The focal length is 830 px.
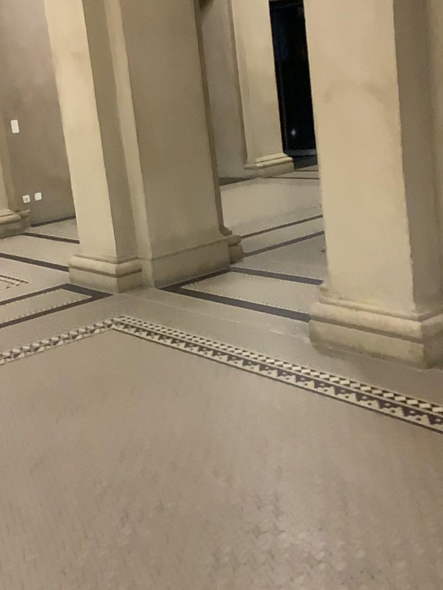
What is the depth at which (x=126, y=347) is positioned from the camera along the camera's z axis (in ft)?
15.0

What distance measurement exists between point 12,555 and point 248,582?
2.53 ft

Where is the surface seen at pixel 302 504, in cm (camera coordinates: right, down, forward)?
(26, 67, 279)

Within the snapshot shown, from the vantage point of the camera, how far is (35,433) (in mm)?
3552

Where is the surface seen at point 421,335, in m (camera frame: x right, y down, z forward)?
(0.94, 0.19, 3.99)

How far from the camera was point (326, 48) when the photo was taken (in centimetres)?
393

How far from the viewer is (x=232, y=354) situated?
168 inches

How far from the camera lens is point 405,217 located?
12.6 feet

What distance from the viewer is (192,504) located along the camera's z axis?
2.85m

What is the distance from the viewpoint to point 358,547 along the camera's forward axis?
252 centimetres

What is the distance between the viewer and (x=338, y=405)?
352 cm

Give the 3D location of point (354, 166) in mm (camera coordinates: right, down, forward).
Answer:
(640, -621, 4000)

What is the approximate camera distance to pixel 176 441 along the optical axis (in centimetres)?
334
